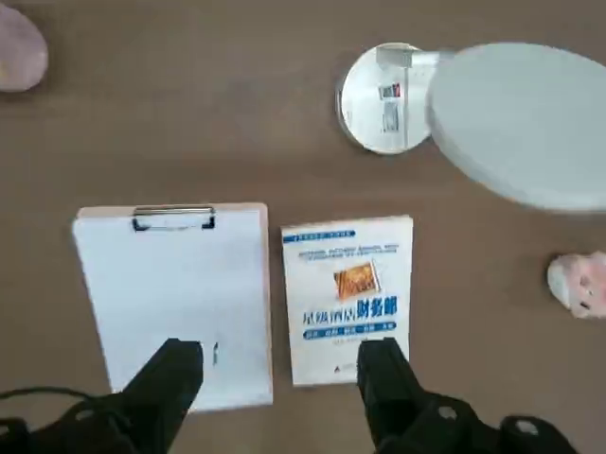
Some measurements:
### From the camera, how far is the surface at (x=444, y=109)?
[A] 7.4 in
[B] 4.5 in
[A]

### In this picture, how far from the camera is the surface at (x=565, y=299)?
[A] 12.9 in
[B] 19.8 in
[B]

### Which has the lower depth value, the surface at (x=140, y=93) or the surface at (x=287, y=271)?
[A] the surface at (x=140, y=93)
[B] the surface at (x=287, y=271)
[A]

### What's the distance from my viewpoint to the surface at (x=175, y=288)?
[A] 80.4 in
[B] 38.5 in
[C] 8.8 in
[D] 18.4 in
[D]

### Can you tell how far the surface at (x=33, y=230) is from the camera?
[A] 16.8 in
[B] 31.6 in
[A]

